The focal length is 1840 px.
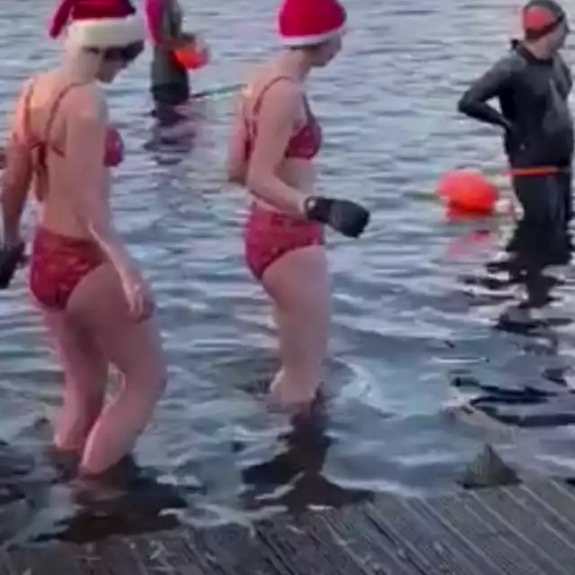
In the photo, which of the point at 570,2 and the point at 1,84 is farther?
the point at 570,2

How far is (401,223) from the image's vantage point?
11.9 meters

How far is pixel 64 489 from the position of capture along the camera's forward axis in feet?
23.1

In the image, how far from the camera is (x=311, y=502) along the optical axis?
23.0ft

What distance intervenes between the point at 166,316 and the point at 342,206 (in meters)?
3.30

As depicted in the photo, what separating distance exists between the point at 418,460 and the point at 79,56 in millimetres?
2331

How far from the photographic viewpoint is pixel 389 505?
19.0ft

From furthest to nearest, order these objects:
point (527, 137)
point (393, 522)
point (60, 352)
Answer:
point (527, 137), point (60, 352), point (393, 522)

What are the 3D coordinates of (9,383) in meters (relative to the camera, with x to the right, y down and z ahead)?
(-1.28, 0.44, 8.56)

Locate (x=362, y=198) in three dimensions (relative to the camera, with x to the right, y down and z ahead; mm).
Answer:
(519, -618, 12706)

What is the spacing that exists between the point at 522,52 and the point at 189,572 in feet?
17.6

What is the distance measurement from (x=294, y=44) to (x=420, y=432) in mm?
1897

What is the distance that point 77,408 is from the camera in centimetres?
711

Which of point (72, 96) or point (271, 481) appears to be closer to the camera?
point (72, 96)

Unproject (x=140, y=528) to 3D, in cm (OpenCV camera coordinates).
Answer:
(-53, 88, 672)

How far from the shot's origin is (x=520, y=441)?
7.68 metres

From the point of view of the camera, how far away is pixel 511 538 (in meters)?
5.48

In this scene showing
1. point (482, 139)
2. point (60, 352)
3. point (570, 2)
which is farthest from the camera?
point (570, 2)

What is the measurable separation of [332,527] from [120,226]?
21.2 ft

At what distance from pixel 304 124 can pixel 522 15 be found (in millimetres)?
3344

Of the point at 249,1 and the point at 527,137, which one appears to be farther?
the point at 249,1

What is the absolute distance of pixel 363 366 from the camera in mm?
8737

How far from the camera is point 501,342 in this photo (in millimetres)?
9148
